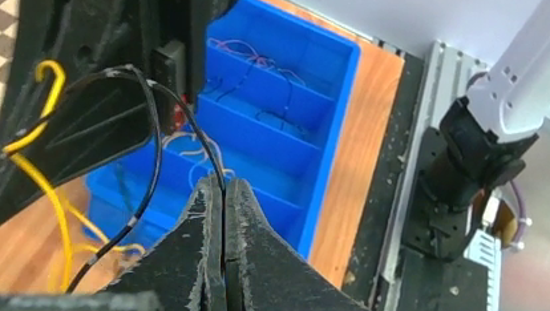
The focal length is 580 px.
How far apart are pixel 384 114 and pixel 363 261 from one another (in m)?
0.233

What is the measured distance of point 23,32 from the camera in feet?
0.705

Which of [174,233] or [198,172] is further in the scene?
[198,172]

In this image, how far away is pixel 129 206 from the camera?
474 millimetres

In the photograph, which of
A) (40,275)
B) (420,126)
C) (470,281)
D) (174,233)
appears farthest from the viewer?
(420,126)

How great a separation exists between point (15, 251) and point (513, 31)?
2.482 feet

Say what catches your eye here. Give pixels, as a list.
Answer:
- black cable (157,148)

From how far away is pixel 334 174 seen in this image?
0.689 m

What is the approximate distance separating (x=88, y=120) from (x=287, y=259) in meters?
0.160

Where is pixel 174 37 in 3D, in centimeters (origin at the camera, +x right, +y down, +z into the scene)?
(-4.1, -4.8, 22.8)

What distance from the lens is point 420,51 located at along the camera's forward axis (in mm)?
952

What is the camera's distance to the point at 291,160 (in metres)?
0.627

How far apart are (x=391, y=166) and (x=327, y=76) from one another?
139 mm

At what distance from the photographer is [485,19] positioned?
0.886m

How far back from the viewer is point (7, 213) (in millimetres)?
225

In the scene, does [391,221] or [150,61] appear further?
[391,221]

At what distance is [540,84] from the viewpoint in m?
0.542

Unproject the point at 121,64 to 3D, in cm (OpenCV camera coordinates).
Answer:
(-6.1, -3.6, 22.0)
